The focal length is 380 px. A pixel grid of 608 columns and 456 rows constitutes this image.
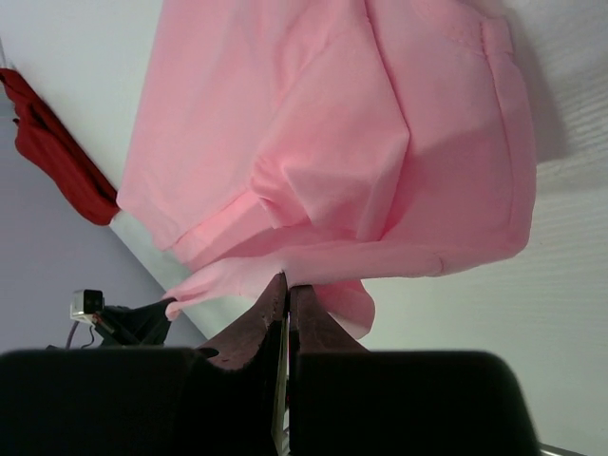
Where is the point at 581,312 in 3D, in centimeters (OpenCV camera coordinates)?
(15.6, 4.6, 21.0)

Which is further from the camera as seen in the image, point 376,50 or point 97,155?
point 97,155

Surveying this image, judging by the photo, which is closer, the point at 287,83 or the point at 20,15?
the point at 287,83

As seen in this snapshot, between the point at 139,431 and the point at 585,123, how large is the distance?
0.190 metres

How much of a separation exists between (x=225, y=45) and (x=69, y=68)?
31.3 cm

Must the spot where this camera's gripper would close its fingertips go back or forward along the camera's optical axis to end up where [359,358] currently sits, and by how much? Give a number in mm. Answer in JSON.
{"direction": "back", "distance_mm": 115}

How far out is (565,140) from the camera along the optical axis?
0.163 metres

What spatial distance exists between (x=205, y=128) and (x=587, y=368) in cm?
33.8

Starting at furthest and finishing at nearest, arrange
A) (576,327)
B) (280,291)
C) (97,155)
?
1. (97,155)
2. (576,327)
3. (280,291)

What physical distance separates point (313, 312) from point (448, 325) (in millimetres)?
224

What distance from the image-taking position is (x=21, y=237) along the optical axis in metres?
0.781

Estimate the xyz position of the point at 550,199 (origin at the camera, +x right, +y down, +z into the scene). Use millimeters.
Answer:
(120, -16, 182)

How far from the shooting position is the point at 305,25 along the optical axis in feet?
0.678

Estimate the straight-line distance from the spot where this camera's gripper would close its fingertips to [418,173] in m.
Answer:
0.107

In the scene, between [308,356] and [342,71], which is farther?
[342,71]

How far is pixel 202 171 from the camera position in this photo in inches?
15.48

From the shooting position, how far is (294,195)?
0.308 metres

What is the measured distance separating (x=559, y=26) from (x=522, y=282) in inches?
5.49

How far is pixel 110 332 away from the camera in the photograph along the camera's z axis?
57.1 centimetres

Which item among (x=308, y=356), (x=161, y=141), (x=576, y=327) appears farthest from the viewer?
(x=161, y=141)

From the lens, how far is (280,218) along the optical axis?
341mm

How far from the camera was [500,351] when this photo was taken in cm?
27.1

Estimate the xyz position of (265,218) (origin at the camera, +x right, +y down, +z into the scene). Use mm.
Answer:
(-40, -12, 372)

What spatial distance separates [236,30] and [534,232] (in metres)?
0.217

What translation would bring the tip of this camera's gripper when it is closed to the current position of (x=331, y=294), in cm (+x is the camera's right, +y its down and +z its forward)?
(1.5, 0.5, -0.8)

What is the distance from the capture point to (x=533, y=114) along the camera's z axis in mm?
164

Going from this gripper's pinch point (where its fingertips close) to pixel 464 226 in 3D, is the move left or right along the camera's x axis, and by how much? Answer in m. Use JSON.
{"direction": "right", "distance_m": 0.092}
